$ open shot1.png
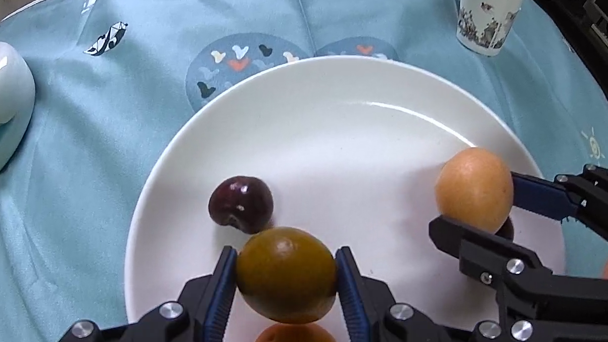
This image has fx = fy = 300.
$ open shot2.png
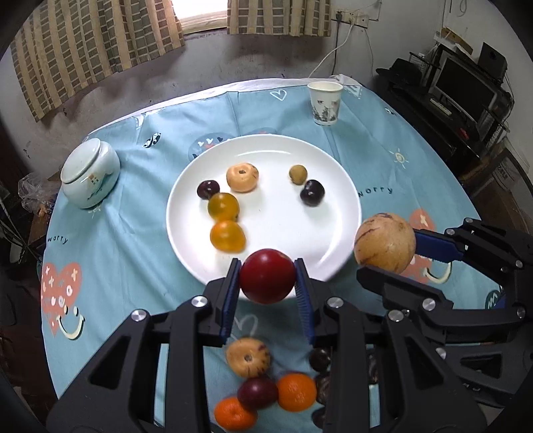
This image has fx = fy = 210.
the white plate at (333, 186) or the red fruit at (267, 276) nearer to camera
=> The red fruit
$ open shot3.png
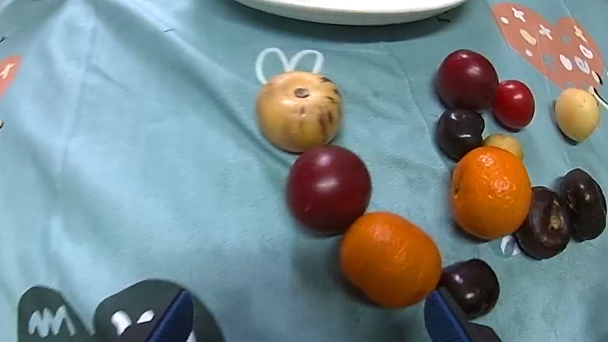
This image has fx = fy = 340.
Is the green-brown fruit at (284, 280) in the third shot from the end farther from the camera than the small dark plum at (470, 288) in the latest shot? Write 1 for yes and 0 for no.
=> 0
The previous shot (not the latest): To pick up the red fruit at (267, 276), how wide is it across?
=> 3.0 cm
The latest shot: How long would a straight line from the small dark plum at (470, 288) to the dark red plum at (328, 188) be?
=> 7.8 cm
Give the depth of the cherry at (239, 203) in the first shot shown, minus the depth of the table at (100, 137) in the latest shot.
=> -3.8 cm
